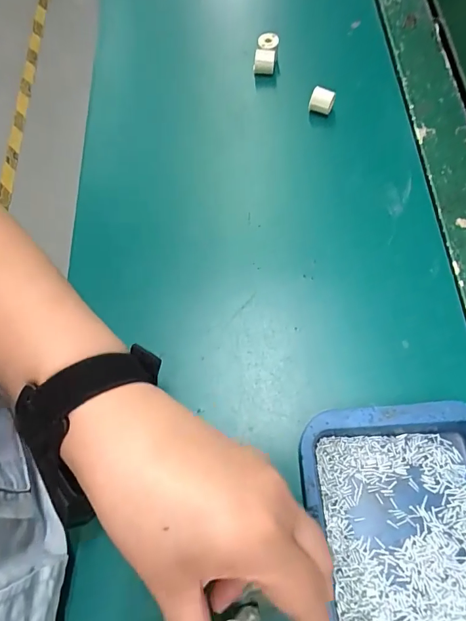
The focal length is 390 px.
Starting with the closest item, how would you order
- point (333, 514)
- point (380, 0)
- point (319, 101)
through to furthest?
point (333, 514) → point (319, 101) → point (380, 0)

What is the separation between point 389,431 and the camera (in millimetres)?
256

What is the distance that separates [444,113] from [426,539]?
34.2 cm

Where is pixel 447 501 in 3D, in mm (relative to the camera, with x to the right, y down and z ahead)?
(132, 118, 242)

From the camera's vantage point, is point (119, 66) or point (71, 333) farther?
point (119, 66)

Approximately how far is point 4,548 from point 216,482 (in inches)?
4.58

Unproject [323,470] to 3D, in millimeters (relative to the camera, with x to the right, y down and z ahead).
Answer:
(57, 101, 248)

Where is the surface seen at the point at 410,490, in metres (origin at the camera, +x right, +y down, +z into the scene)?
(0.111, 0.113, 0.247)

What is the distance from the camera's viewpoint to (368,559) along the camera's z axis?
233 millimetres

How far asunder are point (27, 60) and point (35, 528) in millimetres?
1607

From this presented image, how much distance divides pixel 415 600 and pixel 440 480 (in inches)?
2.68

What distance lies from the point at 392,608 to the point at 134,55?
816mm

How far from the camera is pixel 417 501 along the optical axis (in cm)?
24.4

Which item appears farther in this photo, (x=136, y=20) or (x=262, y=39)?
(x=136, y=20)

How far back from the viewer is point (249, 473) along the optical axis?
18.5 centimetres

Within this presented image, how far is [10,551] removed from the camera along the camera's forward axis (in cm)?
20.2

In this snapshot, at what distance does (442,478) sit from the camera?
0.247 meters

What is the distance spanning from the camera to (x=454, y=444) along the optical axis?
25.6 centimetres

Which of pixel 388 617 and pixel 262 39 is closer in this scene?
pixel 388 617

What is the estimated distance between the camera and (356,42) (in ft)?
1.361

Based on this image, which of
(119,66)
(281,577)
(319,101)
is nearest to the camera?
(281,577)

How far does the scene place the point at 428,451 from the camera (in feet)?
0.832

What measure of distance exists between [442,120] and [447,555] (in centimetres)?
34.0
